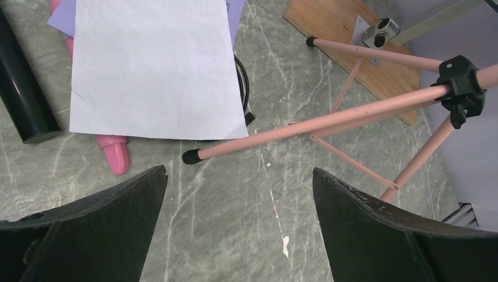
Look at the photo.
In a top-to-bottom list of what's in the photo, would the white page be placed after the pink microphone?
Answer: No
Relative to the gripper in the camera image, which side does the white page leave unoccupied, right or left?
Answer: Right
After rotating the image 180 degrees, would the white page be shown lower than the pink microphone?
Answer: Yes
